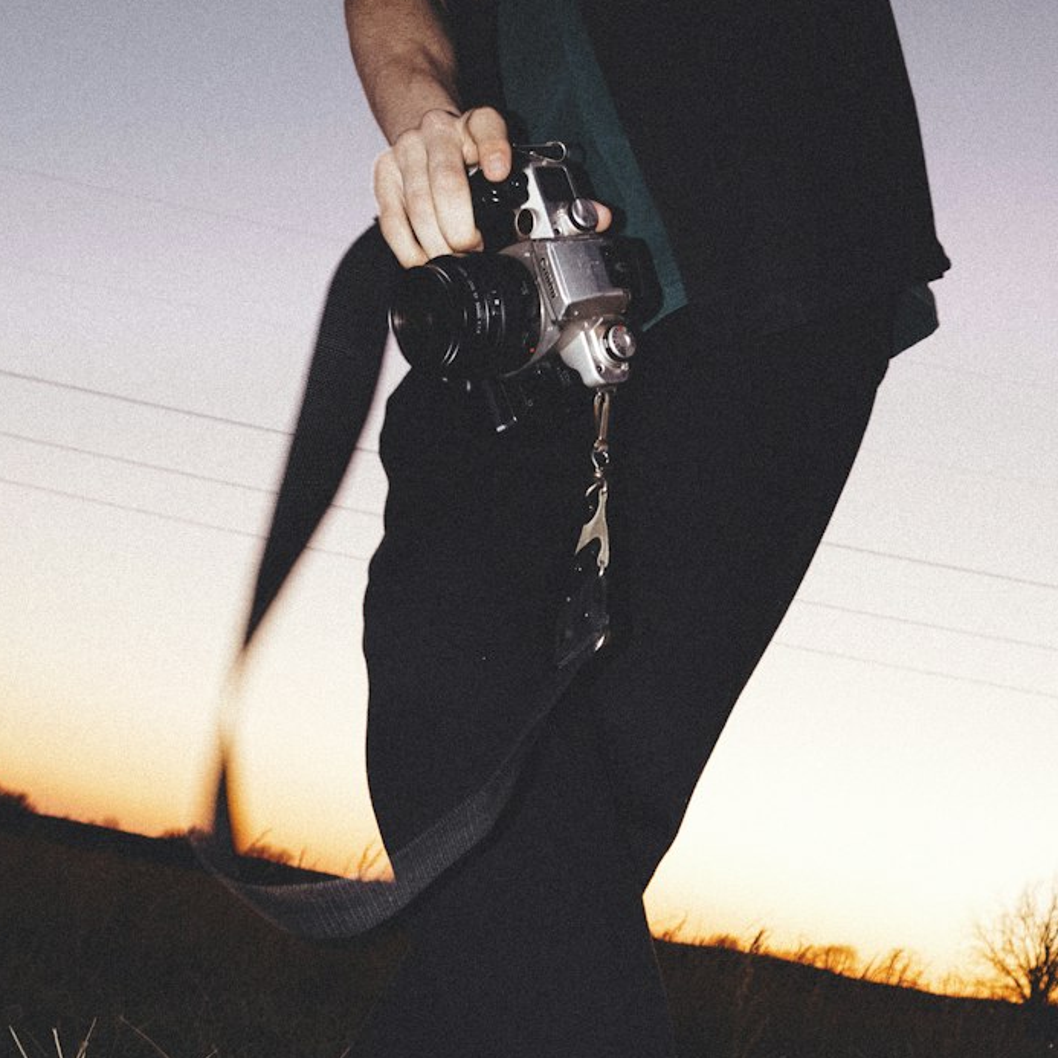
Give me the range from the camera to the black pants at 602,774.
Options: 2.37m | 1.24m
1.24m
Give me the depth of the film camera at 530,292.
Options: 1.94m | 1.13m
1.13m
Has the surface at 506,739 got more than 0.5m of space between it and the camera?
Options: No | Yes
Yes
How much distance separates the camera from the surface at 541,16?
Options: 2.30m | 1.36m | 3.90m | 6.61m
1.36m
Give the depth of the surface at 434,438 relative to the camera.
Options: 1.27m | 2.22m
1.27m
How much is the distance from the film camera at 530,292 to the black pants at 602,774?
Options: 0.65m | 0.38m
0.38m
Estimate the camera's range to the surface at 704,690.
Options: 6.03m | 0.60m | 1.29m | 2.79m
1.29m
